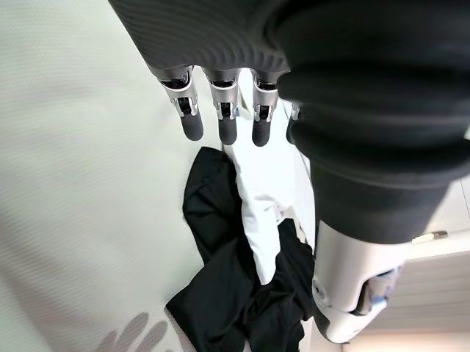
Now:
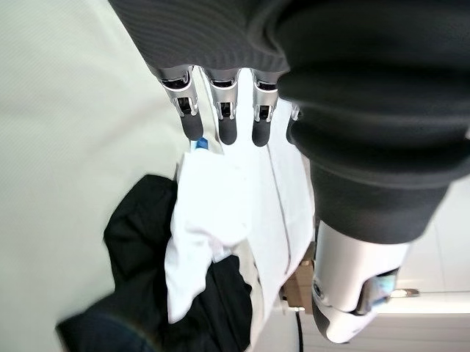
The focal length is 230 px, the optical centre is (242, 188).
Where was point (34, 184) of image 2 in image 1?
[113, 170]
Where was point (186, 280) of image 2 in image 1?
[267, 243]
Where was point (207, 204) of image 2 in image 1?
[263, 170]
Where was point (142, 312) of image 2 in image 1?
[234, 279]
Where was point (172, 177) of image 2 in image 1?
[220, 150]
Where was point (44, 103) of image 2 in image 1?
[100, 84]
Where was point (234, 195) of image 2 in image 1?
[279, 159]
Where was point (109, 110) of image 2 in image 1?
[155, 86]
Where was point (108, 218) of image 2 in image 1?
[182, 195]
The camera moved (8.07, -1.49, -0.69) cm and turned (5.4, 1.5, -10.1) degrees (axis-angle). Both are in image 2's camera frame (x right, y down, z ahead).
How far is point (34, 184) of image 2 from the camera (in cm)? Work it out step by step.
Match in image 1: (113, 170)
Lens distortion: small
Without the rotation = (113, 170) rotated by (-5.4, -1.5, 10.1) degrees = (109, 168)
Shift in x = 109 - 34 = 75 px
Pixels from centre = 109 - 242 = -133 px
Depth = (focal length * move right - pixels from centre * move ahead) / shift = (230 * 8.07 - (-133) * (-0.69)) / 75 = (1856.1 - 91.77) / 75 = 1764.33 / 75 = 23.5 cm
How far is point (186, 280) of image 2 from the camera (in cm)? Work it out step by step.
Match in image 1: (267, 243)
Lens distortion: small
Without the rotation = (267, 243) rotated by (-5.4, -1.5, 10.1) degrees = (249, 269)
Shift in x = 249 - 186 = 63 px
Pixels from centre = 249 - 242 = 7 px
Depth = (focal length * move right - pixels from centre * move ahead) / shift = (230 * 8.07 - 7 * (-0.69)) / 63 = (1856.1 - (-4.83)) / 63 = 1860.93 / 63 = 29.5 cm
